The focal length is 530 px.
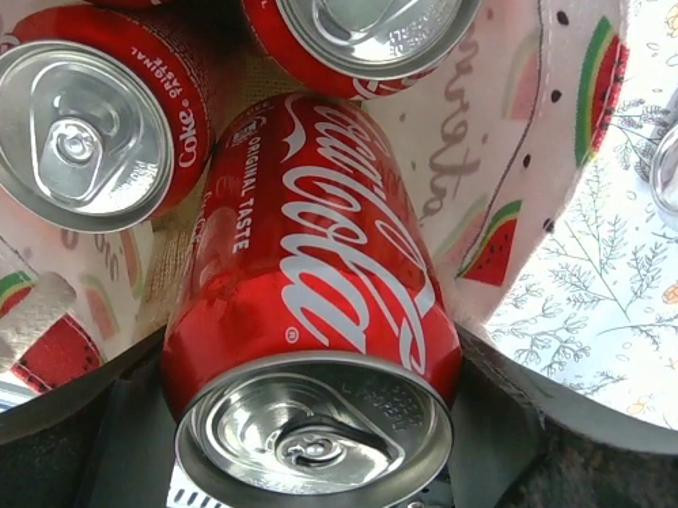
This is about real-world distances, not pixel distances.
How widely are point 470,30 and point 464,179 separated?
0.047m

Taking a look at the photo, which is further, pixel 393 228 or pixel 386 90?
pixel 386 90

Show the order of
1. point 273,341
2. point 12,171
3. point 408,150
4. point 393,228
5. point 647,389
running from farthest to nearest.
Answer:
point 647,389
point 408,150
point 12,171
point 393,228
point 273,341

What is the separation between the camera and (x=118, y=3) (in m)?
0.130

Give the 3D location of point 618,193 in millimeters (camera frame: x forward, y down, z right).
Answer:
(304, -34, 157)

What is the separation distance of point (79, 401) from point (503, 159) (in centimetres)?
12.8

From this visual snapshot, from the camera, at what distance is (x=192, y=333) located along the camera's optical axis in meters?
0.098

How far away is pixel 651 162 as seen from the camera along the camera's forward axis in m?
0.289

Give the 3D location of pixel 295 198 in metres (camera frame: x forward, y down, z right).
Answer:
(0.114, -0.012, -0.009)

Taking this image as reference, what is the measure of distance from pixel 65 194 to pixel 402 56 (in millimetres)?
98

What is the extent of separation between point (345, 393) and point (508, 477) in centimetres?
6.4

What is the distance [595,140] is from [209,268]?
93 mm

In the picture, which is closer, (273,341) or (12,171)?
(273,341)

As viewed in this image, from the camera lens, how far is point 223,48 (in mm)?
160

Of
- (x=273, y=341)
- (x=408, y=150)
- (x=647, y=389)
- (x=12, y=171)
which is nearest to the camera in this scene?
(x=273, y=341)

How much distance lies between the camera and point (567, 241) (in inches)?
12.48

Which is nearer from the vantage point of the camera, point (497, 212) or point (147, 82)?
point (147, 82)

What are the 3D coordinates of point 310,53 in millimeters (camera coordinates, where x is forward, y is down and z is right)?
(131, -50, -7)

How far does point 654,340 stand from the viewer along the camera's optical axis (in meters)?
0.368

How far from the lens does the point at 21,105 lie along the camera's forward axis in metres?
0.132

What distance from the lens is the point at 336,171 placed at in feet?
0.407

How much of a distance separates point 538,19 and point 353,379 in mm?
104

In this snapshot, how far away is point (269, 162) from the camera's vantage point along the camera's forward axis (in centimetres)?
12.8
